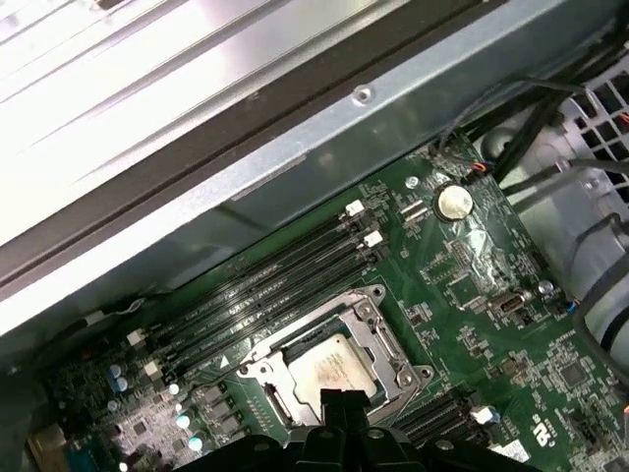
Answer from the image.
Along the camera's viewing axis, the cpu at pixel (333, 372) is 23 cm out.
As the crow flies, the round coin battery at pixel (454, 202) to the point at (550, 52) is 9 cm.
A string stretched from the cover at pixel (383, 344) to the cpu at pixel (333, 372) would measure 3 cm.
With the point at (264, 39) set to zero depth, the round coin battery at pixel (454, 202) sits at -4 cm.
